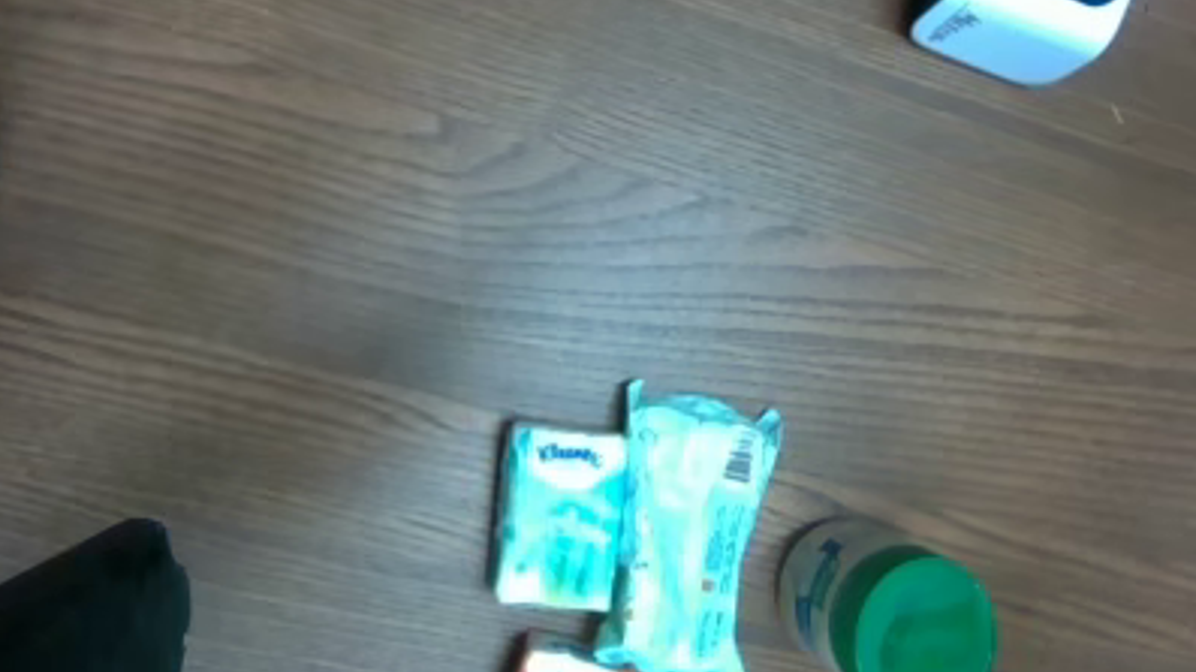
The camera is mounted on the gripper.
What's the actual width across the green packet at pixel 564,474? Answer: Something like 5.1 centimetres.
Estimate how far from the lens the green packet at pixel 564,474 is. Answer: I'd say 41.9 centimetres.
